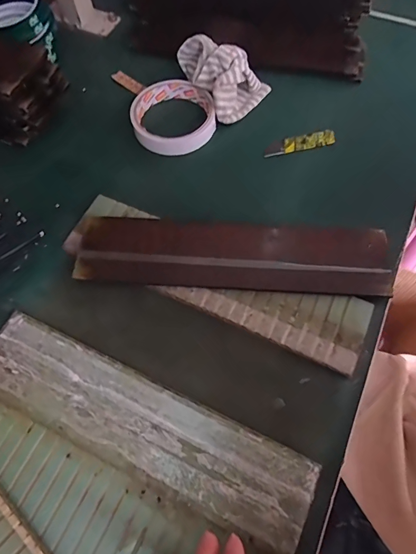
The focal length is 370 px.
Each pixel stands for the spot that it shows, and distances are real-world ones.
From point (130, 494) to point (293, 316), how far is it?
0.178 metres

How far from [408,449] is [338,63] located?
42.0 cm

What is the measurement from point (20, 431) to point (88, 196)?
0.216 m

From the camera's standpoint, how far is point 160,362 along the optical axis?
299 millimetres

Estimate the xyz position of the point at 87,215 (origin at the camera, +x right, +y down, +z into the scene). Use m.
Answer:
(-0.114, -0.059, 0.356)

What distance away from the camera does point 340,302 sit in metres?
0.312

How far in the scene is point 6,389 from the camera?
290 millimetres

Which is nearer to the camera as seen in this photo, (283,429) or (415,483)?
(283,429)

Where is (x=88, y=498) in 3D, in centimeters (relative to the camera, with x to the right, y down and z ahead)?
(-8.2, 15.3, 25.8)

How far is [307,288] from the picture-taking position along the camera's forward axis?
31.6cm

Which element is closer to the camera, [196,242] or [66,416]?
[66,416]

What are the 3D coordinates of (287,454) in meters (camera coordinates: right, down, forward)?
(0.056, 0.126, 0.265)

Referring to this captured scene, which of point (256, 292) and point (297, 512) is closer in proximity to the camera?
point (297, 512)

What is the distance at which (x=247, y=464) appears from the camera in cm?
26.3

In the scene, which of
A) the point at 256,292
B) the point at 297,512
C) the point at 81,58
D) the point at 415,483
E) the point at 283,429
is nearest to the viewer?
the point at 297,512

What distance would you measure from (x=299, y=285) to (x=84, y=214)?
21.0cm

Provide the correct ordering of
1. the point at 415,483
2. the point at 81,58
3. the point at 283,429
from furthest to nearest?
the point at 81,58 → the point at 415,483 → the point at 283,429

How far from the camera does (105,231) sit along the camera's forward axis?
34.1cm

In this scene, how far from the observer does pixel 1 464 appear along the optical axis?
27.0 centimetres

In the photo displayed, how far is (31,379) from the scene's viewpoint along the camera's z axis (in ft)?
0.960

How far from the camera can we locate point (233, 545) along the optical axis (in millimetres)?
222

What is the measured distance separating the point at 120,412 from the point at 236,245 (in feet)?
0.545

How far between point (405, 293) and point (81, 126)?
0.779 metres
